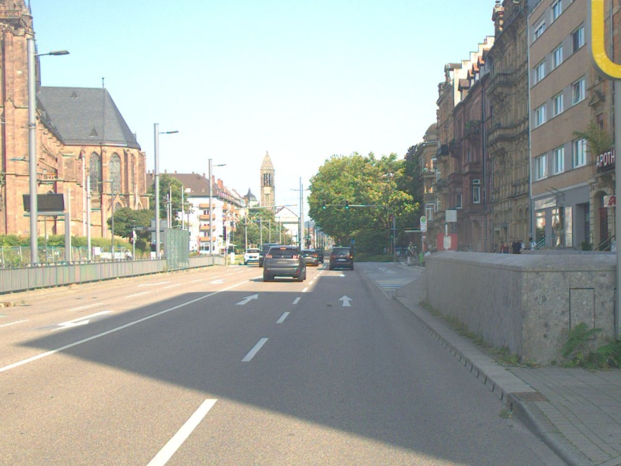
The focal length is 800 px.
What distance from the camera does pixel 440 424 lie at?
712cm

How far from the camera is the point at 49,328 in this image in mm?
16675

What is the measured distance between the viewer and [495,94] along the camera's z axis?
6153cm

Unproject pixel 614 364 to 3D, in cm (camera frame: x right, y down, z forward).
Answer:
(378, 156, 970)

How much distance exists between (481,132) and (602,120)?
109ft

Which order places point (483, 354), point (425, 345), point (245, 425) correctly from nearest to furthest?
point (245, 425), point (483, 354), point (425, 345)

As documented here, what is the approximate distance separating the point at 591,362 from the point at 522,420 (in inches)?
115

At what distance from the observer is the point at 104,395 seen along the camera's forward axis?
8.79 meters

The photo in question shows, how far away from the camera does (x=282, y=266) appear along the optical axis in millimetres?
36198

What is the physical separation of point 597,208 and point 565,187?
580 centimetres

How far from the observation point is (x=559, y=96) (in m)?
48.4

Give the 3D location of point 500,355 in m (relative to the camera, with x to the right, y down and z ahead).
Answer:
(2.58, 1.58, 10.75)

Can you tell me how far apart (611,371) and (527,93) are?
49602mm

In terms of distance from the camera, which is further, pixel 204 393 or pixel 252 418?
pixel 204 393

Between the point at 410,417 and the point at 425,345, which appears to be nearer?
the point at 410,417

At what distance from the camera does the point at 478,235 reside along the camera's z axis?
75384 millimetres

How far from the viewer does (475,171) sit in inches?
2870

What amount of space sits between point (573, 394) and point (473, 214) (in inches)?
2616

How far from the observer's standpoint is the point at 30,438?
21.9 feet

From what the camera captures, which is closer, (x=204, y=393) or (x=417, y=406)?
(x=417, y=406)

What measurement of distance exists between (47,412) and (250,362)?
148 inches

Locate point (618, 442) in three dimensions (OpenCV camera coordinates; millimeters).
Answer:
(2394, 1551, 6060)

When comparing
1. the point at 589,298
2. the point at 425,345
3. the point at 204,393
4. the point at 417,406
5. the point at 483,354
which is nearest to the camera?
the point at 417,406
